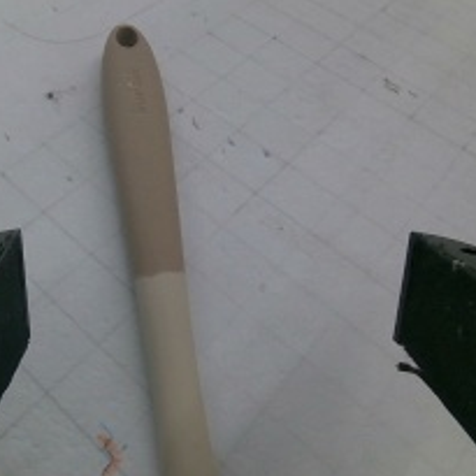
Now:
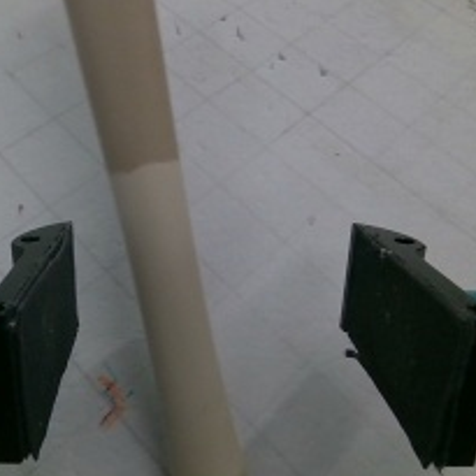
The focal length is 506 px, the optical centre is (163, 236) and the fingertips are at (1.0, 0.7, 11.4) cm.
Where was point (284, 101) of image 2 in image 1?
[235, 182]
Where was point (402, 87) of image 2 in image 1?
[332, 162]
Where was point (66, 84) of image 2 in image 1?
[50, 180]
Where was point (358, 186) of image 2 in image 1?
[299, 254]
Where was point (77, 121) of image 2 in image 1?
[62, 213]
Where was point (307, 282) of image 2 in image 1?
[261, 341]
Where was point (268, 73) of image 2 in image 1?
[220, 158]
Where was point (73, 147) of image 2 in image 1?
[60, 237]
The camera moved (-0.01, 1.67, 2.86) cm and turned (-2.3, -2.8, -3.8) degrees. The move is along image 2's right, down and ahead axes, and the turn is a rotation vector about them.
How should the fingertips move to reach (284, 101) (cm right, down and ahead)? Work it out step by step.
Match in image 1: (235, 182)
Lens distortion: small
Without the rotation = (235, 182) rotated by (2.3, 2.8, 3.8) degrees = (265, 167)
Parallax in y = 167 − 101 = 66 px
Pixels from centre = 167 − 236 = -69 px
Depth = (focal length × move down − pixels from centre × move ahead) / parallax = (506 × 1.67 − (-69) × 2.86) / 66 = (845.02 − (-197.34)) / 66 = 1042.36 / 66 = 15.8 cm
Right of the camera = (x − centre x) × depth / focal length = (284 − 163) × 15.8 / 506 = 3.8 cm
Down from the camera = (y − centre y) × depth / focal length = (101 − 236) × 15.8 / 506 = -4.2 cm
Offset = (right, down, depth) − fingertips = (3.8, -4.2, 15.8) − (1.0, 0.7, 11.4) = (2.8, -4.9, 4.4) cm
If I closed now, would that point be between the fingertips? no
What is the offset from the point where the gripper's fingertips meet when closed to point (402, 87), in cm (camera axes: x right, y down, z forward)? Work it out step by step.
Match in image 1: (332, 162)
Lens distortion: small
Without the rotation = (332, 162) rotated by (2.3, 2.8, 3.8) degrees = (366, 152)
Parallax in y = 152 − 87 = 65 px
Pixels from centre = 152 − 236 = -84 px
Depth = (focal length × move down − pixels from centre × move ahead) / parallax = (506 × 1.67 − (-84) × 2.86) / 65 = (845.02 − (-240.24)) / 65 = 1085.26 / 65 = 16.7 cm
Right of the camera = (x − centre x) × depth / focal length = (402 − 163) × 16.7 / 506 = 7.9 cm
Down from the camera = (y − centre y) × depth / focal length = (87 − 236) × 16.7 / 506 = -4.9 cm
Offset = (right, down, depth) − fingertips = (7.9, -4.9, 16.7) − (1.0, 0.7, 11.4) = (6.9, -5.6, 5.3) cm
If I closed now, would that point be between the fingertips? no
